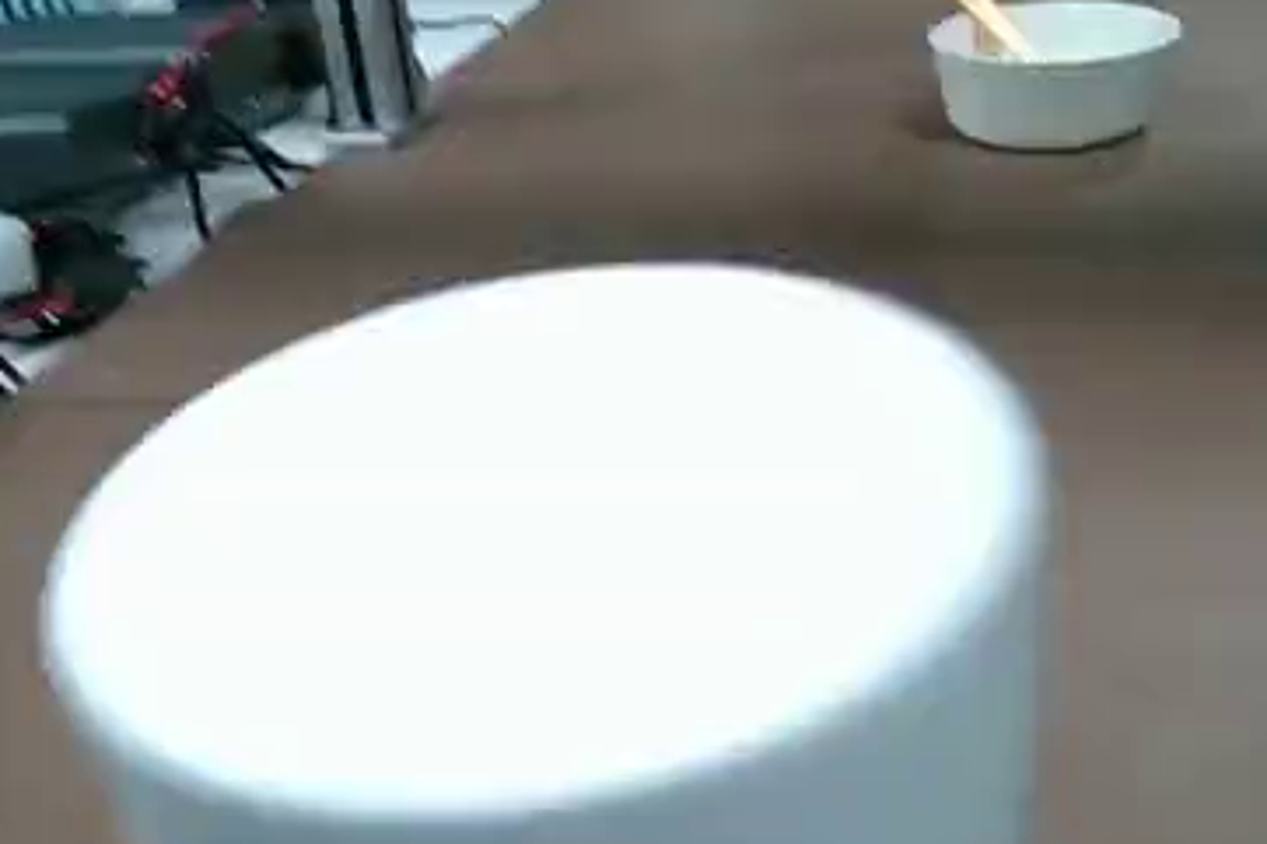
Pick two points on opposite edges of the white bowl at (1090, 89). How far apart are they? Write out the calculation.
Real span ≈ 10.4 cm
Edges: (939, 75), (1163, 75)
Span in pixels = 1163 − 939 = 224 px
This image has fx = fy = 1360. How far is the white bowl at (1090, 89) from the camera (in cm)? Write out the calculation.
Depth = focal length × real span ÷ span in pixels = 1360 × 10.4 ÷ 224 = 63.1 cm
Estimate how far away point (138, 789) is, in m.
0.07
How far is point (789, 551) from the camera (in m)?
0.08
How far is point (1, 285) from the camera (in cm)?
59.1
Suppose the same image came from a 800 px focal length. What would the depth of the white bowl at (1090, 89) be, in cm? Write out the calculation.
Depth = focal length × real span ÷ span in pixels = 800 × 10.4 ÷ 224 = 37.1 cm
